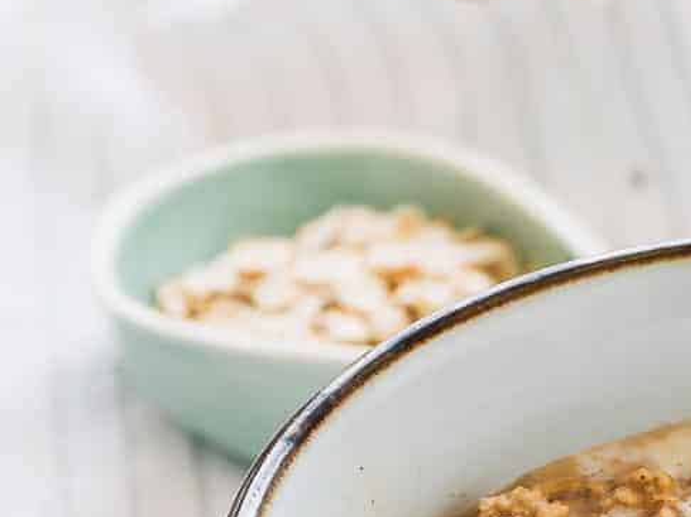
[INFO] depth at the small teal bowl near (287, 199): 68.3 centimetres.
